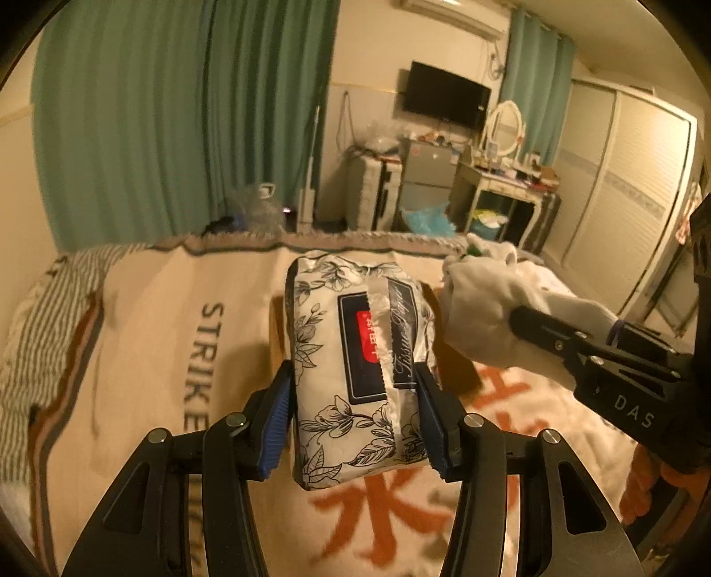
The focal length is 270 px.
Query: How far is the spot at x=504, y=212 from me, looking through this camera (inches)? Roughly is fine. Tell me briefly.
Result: Relative to the camera, the spot at x=504, y=212 sits at a depth of 88 inches.
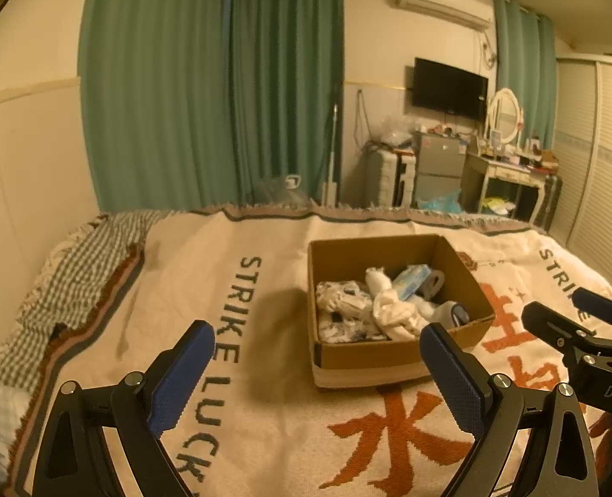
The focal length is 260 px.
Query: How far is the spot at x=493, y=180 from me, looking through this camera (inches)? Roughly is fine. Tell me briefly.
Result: Relative to the camera, the spot at x=493, y=180 sits at a depth of 73 inches.
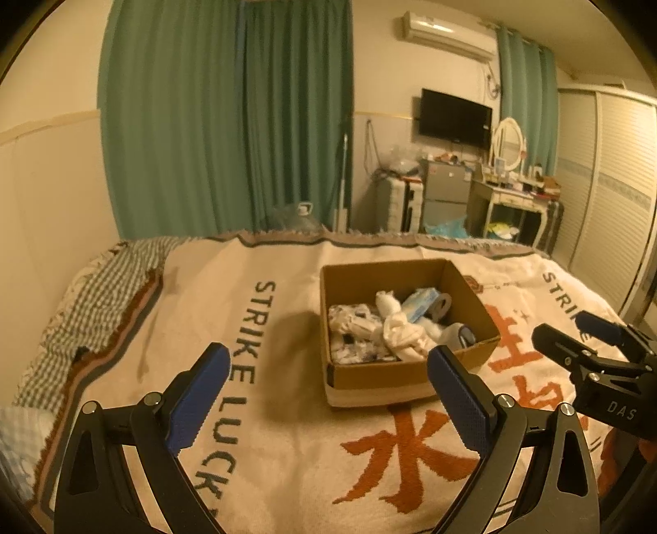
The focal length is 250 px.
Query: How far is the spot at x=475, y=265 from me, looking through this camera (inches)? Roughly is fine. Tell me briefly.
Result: Relative to the camera, the spot at x=475, y=265 sits at a depth of 22 inches.
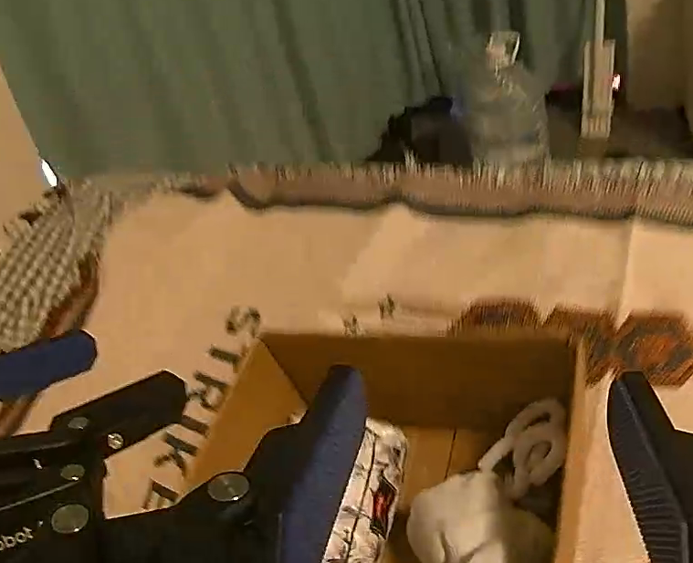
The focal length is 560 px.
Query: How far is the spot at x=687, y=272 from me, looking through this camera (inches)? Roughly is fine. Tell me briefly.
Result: Relative to the camera, the spot at x=687, y=272 sits at a depth of 16 inches.
